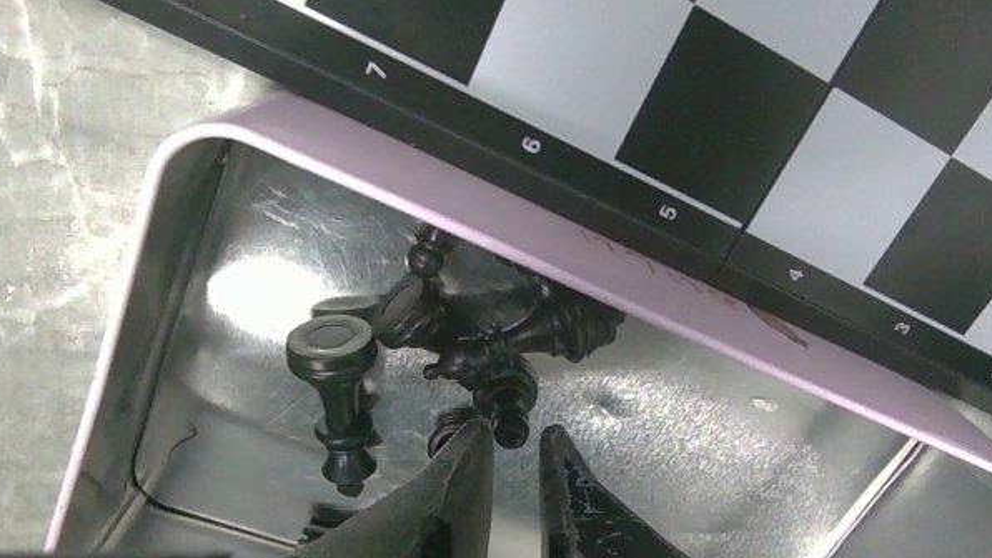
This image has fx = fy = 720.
The straight-line distance between the gripper tips and the board located at (916, 135) is 103 mm.
The along-axis distance from the fingertips to the black pawn located at (332, 352) works out to 14 mm.
The black pawn located at (332, 352) is positioned to the gripper's left.
